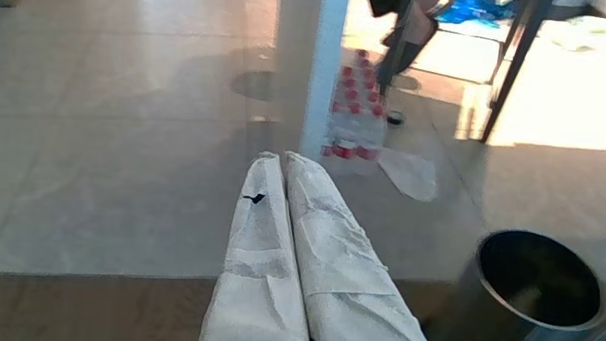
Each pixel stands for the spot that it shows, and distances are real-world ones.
How far apart, point to point, are point 211,197 and point 146,104?
About 48 cm
How far apart, point to point, are point 501,95 and point 530,123?
About 30 cm
How far apart, point to point, are point 544,264 and point 75,101?
About 136 cm
between point 146,104 and point 544,264 which is further from camera
Point 146,104
Need the closer of point 530,123 and point 501,95 to the camera.
Point 501,95
